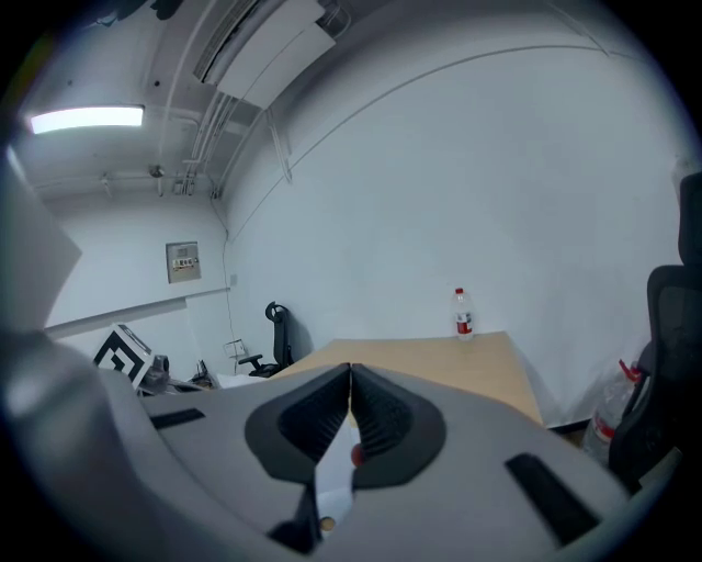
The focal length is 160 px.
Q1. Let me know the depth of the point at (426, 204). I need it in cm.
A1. 67.6

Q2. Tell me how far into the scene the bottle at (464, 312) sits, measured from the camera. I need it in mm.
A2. 610

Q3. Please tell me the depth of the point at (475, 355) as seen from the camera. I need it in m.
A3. 0.503

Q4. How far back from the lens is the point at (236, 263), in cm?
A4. 192.2

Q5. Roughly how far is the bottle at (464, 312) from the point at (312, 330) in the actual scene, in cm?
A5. 103.8

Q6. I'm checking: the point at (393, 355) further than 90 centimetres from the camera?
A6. no

